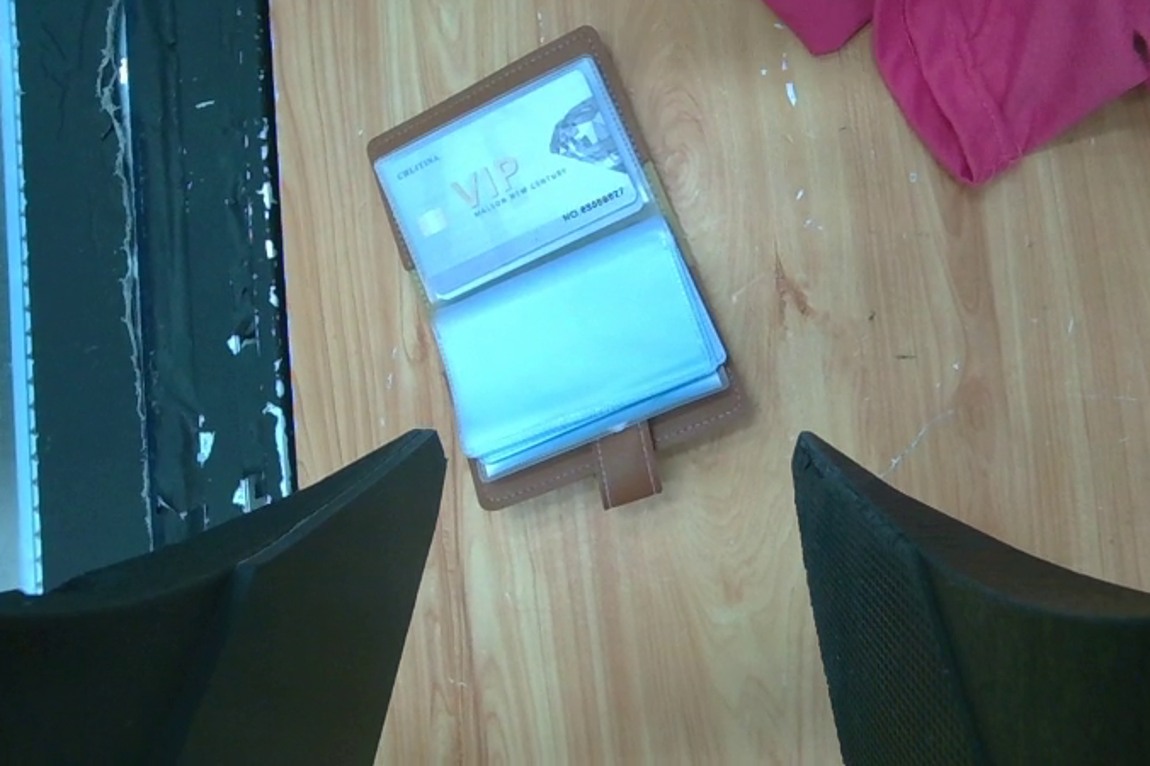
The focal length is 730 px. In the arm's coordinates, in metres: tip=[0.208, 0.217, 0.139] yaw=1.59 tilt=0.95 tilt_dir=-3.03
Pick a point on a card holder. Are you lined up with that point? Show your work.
Card holder: at (657, 392)
Going straight down, the gripper lands at: (661, 432)
Error right in the picture ≈ -0.001 m
Error up in the picture ≈ 0.014 m
Picture right, in the arm's axes = (cos(yaw), sin(yaw)) = (cos(1.59), sin(1.59)) = (-0.019, 1.000)
Picture up, in the arm's axes = (-sin(yaw), cos(yaw)) = (-1.000, -0.019)
Move = error right * picture right + error up * picture up = -0.001 * (-0.019, 1.000) + 0.014 * (-1.000, -0.019) = (-0.014, -0.001) m
New position = tip + move = (0.208, 0.217) + (-0.014, -0.001) = (0.194, 0.216) m
Length of the move = sqrt((-0.014)^2 + (-0.001)^2) = 0.014 m
Lined up (within 0.02 m)? 0.014 < 0.02, so yes
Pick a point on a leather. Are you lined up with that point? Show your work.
Leather: at (616, 458)
Going straight down, the gripper lands at: (661, 432)
Error right in the picture ≈ -0.015 m
Error up in the picture ≈ -0.009 m
Picture right, in the arm's axes = (cos(yaw), sin(yaw)) = (cos(1.59), sin(1.59)) = (-0.019, 1.000)
Picture up, in the arm's axes = (-sin(yaw), cos(yaw)) = (-1.000, -0.019)
Move = error right * picture right + error up * picture up = -0.015 * (-0.019, 1.000) + (-0.009) * (-1.000, -0.019) = (0.009, -0.015) m
New position = tip + move = (0.208, 0.217) + (0.009, -0.015) = (0.217, 0.202) m
Length of the move = sqrt(0.009^2 + (-0.015)^2) = 0.017 m
Lined up (within 0.02 m)? 0.017 < 0.02, so yes
